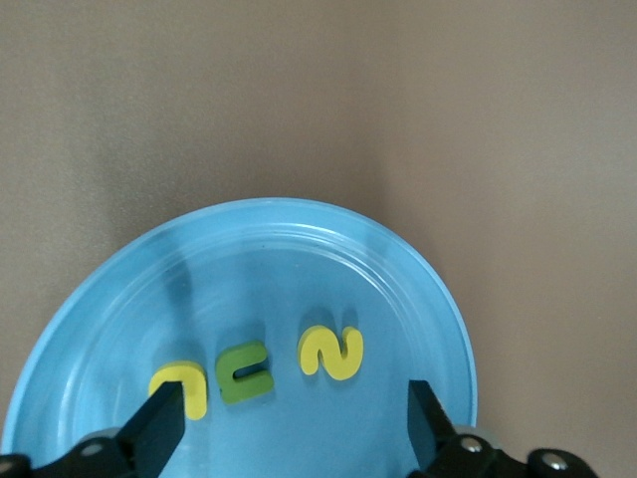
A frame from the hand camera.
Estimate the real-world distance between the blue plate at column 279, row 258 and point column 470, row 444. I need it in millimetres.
106

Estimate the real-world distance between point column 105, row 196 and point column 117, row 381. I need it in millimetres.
78

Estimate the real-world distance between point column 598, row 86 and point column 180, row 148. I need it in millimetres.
260

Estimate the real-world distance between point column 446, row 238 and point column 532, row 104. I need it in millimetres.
102

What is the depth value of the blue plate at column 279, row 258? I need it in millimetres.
178

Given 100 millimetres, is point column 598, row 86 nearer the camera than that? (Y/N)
N.

